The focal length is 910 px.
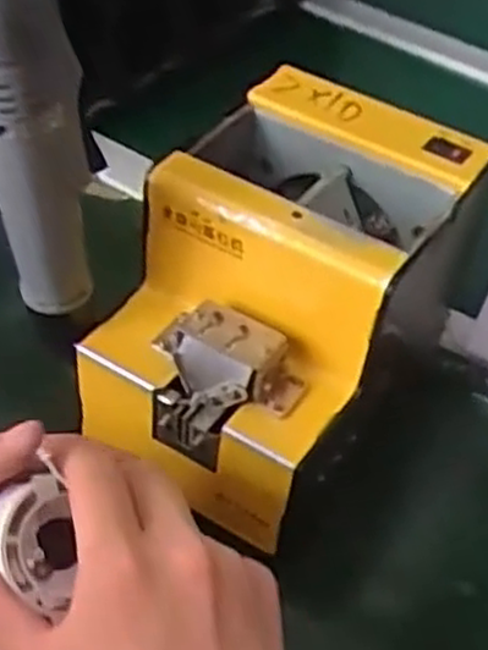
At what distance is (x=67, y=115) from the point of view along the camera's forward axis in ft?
1.13

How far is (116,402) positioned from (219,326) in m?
0.07

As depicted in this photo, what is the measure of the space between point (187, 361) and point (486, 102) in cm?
54.8

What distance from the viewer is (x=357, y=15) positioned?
0.91 m

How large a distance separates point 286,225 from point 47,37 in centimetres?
12.8

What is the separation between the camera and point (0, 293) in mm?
596

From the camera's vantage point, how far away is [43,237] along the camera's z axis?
0.38 meters

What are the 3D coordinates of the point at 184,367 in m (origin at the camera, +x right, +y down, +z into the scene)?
(-0.027, 0.019, 0.413)

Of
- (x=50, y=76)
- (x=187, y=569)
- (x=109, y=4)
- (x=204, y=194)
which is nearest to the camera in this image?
(x=187, y=569)

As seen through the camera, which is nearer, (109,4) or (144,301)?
(144,301)

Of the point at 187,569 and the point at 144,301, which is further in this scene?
the point at 144,301

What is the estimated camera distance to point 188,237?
0.42 meters

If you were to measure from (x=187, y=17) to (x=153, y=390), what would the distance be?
17.63 inches

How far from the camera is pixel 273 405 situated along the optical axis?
404 mm

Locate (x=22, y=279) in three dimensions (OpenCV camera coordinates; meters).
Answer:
(-0.098, -0.020, 0.404)

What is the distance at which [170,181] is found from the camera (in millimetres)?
417

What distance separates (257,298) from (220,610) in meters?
0.17

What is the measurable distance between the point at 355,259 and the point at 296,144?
10.7 centimetres

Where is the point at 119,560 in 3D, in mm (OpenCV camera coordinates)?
(-42, 79, 297)

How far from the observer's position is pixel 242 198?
1.347 feet

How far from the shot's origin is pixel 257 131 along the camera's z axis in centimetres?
46.4

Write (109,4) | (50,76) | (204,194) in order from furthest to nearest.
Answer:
(109,4) > (204,194) > (50,76)
